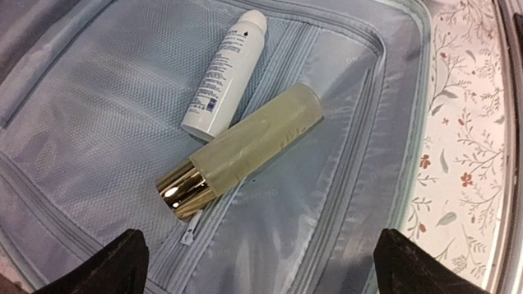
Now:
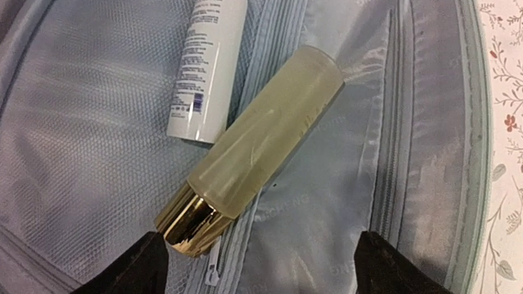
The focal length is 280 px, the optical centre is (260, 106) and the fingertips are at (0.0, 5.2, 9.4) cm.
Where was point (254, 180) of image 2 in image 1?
[240, 169]
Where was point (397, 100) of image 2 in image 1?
[358, 133]
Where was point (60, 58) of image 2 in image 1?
[107, 48]
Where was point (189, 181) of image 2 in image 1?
[191, 158]
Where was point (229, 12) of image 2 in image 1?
[249, 48]
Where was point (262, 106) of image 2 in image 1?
[259, 117]
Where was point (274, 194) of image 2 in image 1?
[251, 186]
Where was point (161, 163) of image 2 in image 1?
[169, 148]
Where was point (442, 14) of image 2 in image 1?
[406, 75]
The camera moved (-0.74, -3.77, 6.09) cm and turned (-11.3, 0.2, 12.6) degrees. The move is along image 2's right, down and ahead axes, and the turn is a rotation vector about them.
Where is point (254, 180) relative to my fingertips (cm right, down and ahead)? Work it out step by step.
Match in image 1: (240, 169)
Lens distortion: small
Corrected for the turn = (240, 169) rotated by (11.3, -0.2, -12.6) degrees = (247, 116)
Parallax in y = 116 - 180 = -64 px
Pixels from centre = 116 - 106 = 10 px
Depth = (focal length * move down - pixels from centre * move ahead) / parallax = (280 * (-3.77) - 10 * 6.09) / (-64) = (-1055.6 - 60.9) / (-64) = -1116.5 / (-64) = 17.4 cm
Right of the camera = (x - centre x) * depth / focal length = (254 - 260) * 17.4 / 280 = -0.4 cm
Down from the camera = (y - centre y) * depth / focal length = (180 - 106) * 17.4 / 280 = 4.6 cm
Offset = (right, down, depth) - fingertips = (-0.4, 4.6, 17.4) - (0.0, 5.2, 9.4) = (-0.4, -0.6, 8.0) cm
Between the fingers? no
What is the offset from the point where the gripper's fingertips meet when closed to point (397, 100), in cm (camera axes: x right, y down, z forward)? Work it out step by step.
Match in image 1: (358, 133)
Lens distortion: large, but it mostly cancels out here
Corrected for the turn = (358, 133) rotated by (11.3, -0.2, -12.6) degrees = (355, 56)
Parallax in y = 56 - 100 = -44 px
Pixels from centre = 56 - 106 = -50 px
Depth = (focal length * move down - pixels from centre * move ahead) / parallax = (280 * (-3.77) - (-50) * 6.09) / (-44) = (-1055.6 - (-304.5)) / (-44) = -751.1 / (-44) = 17.1 cm
Right of the camera ≈ 9.0 cm
Down from the camera ≈ -0.4 cm
Offset = (right, down, depth) - fingertips = (9.0, -0.4, 17.1) - (0.0, 5.2, 9.4) = (9.0, -5.6, 7.7) cm
Between the fingers? no
